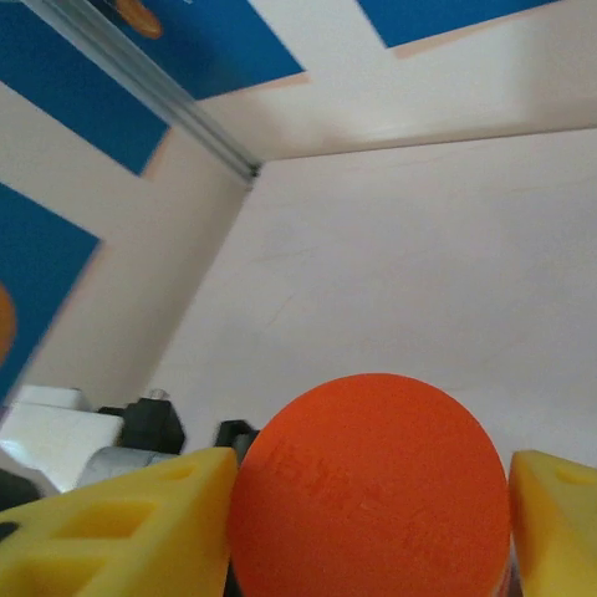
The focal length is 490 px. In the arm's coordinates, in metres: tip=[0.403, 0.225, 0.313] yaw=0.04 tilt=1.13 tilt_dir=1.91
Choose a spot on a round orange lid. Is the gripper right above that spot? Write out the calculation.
Round orange lid: pixel (372, 491)
Where the gripper would land: (375, 473)
Gap right in the picture ~ 0.006 m
Gap up in the picture ~ -0.006 m
Picture right, in the arm's axes = (cos(yaw), sin(yaw)) = (cos(0.04), sin(0.04)) = (0.999, 0.040)
Picture up, in the arm's axes = (-sin(yaw), cos(yaw)) = (-0.040, 0.999)
Move = gap right * picture right + gap up * picture up = 0.006 * (0.999, 0.040) + (-0.006) * (-0.040, 0.999) = (0.006, -0.006) m
Target = tip + move = (0.403, 0.225) + (0.006, -0.006) = (0.409, 0.219) m
Length of the move = sqrt(0.006**2 + (-0.006)**2) = 0.008 m
Lined up (within 0.02 m)? 0.008 < 0.02, so yes
